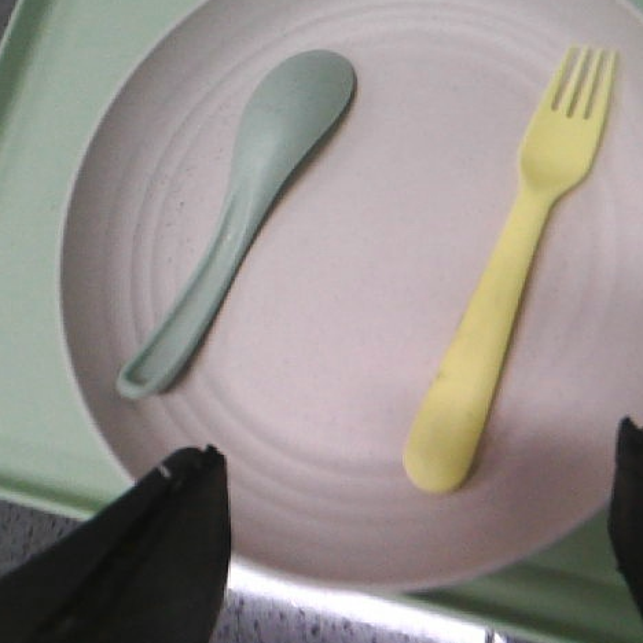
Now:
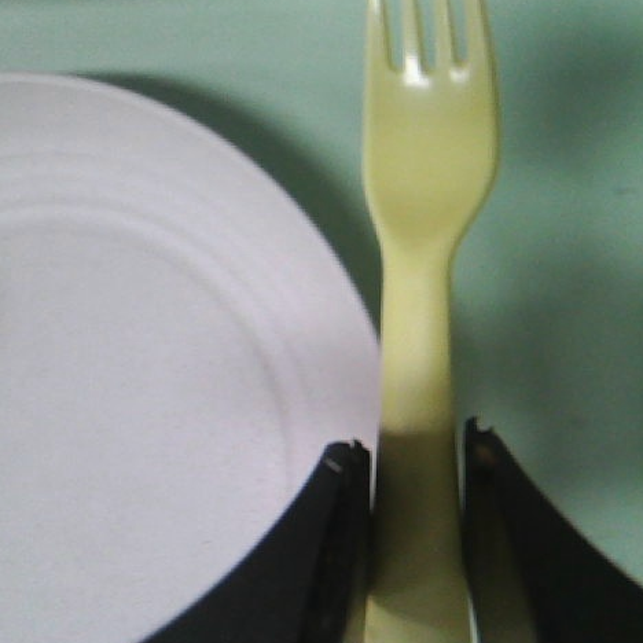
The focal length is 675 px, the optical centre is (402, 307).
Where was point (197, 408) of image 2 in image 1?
[509, 202]
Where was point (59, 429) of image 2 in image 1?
[391, 204]
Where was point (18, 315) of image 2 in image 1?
[378, 116]
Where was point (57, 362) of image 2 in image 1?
[400, 153]
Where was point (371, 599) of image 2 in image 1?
on the gripper
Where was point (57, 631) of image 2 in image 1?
[351, 363]
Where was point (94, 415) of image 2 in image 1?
[422, 197]
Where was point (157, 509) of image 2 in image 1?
[460, 275]
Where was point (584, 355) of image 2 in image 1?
out of view
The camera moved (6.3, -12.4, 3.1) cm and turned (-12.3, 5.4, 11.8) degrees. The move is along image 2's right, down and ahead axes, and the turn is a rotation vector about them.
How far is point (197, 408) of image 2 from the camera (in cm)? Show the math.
In image 1: (509, 202)
Lens distortion: small
Corrected for the turn = (509, 202) rotated by (12.3, -5.4, -11.8) degrees = (409, 34)
Shift in y = 34 - 408 = -374 px
Pixels from centre = 34 - 307 = -273 px
Depth = (focal length * move down - pixels from centre * move ahead) / shift = (675 * (-12.4) - (-273) * 3.1) / (-374) = (-8370 - (-846.3)) / (-374) = -7523.7 / (-374) = 20.1 cm
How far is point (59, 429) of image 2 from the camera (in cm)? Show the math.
In image 1: (391, 204)
Lens distortion: small
Corrected for the turn = (391, 204) rotated by (12.3, -5.4, -11.8) degrees = (287, 59)
Shift in y = 59 - 429 = -370 px
Pixels from centre = 59 - 307 = -248 px
Depth = (focal length * move down - pixels from centre * move ahead) / shift = (675 * (-12.4) - (-248) * 3.1) / (-370) = (-8370 - (-768.8)) / (-370) = -7601.2 / (-370) = 20.5 cm
